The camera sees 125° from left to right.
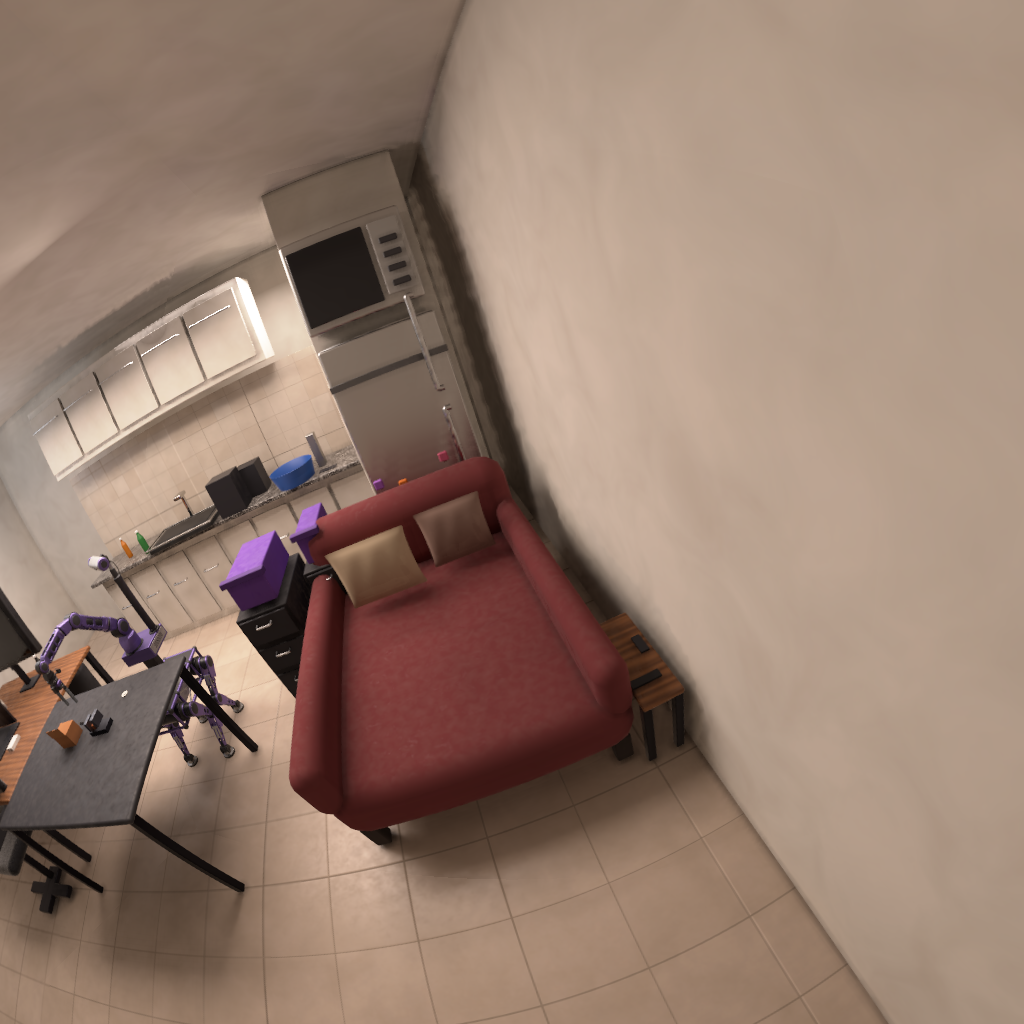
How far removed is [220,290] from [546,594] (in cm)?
338.1

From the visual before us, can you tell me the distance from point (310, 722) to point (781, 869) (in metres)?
1.931

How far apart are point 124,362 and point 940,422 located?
4.655 metres

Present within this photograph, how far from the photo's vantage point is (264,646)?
246.8cm

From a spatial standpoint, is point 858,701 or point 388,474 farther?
point 388,474

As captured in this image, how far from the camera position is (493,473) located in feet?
8.951

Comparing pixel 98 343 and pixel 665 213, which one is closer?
pixel 665 213

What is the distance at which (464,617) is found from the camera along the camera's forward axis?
228.0cm

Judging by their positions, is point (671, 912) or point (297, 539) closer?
point (671, 912)

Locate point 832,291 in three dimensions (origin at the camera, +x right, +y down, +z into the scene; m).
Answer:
(0.446, -0.307, 0.493)

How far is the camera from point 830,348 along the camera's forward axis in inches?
21.48

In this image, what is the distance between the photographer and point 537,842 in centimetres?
160.3

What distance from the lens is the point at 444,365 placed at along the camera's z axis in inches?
109.43

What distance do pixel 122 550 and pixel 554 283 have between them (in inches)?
196.56

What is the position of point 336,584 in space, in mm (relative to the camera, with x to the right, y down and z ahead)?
(-1055, 436, 2656)

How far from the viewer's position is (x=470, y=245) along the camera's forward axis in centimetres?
230.8

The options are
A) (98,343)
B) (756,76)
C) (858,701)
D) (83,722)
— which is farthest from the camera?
(98,343)

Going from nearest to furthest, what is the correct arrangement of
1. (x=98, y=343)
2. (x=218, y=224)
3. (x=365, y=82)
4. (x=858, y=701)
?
(x=858, y=701) < (x=365, y=82) < (x=218, y=224) < (x=98, y=343)

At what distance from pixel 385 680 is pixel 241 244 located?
359.4 centimetres

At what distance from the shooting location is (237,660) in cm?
323.2

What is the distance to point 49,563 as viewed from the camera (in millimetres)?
3949

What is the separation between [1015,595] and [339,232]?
3027 mm

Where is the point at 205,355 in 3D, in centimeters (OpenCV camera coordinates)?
(-247.9, -126.6, 307.6)
